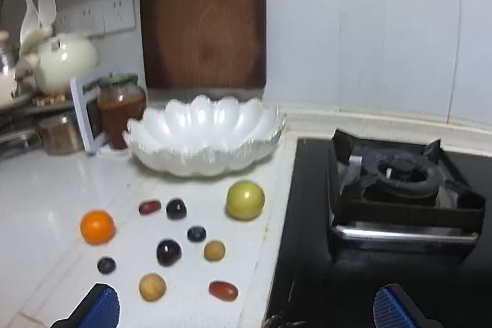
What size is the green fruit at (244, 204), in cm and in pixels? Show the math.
Physical span: about 4.8 cm
Endpoints: (244, 219), (246, 180)
Span in pixels = sqrt((246 - 244)^2 + (219 - 180)^2) = 39 px
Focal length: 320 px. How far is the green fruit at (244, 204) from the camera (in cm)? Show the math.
Distance = focal length * physical span / span in pixels = 320 * 4.8 / 39 = 39.4 cm
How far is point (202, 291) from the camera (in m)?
0.30
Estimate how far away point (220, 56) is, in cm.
58.8
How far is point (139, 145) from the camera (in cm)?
44.6
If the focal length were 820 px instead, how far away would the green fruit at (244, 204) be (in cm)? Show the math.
Distance = focal length * physical span / span in pixels = 820 * 4.8 / 39 = 100.9 cm
